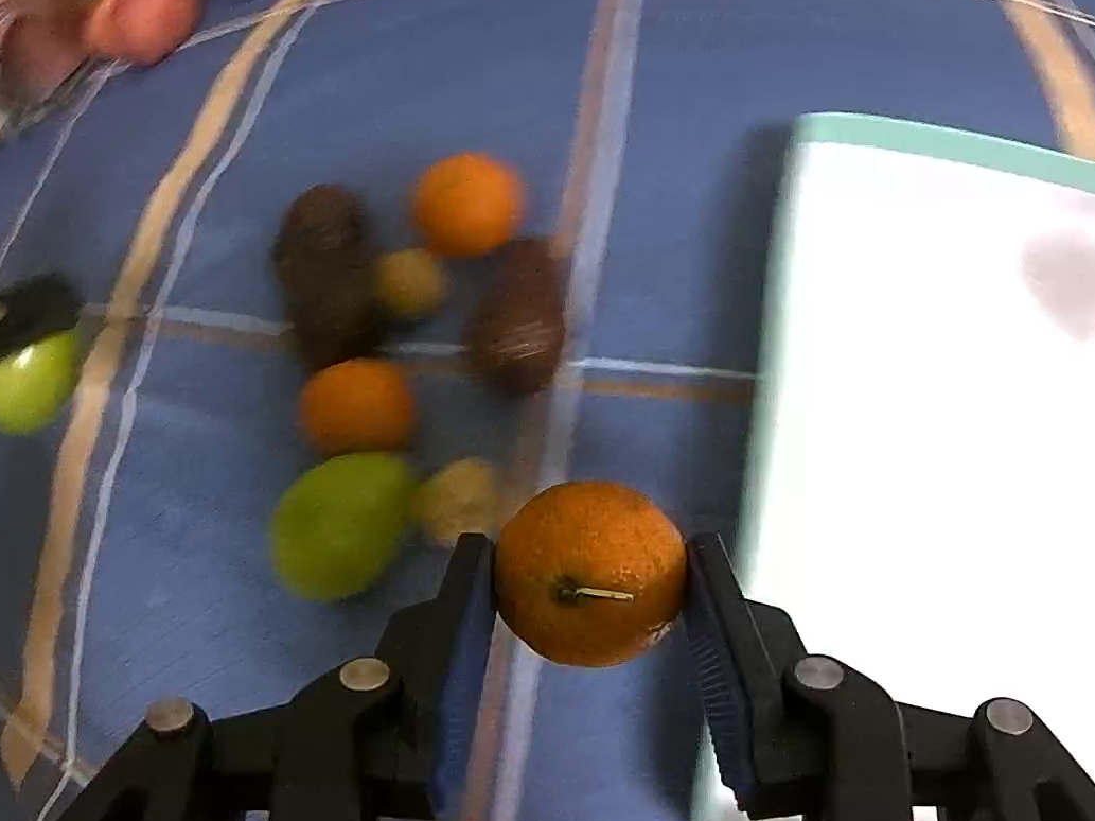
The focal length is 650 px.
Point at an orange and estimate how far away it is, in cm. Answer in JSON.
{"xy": [587, 573], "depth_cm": 9.8}
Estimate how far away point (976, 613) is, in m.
0.154
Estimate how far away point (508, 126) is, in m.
0.253
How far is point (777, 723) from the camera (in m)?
0.070
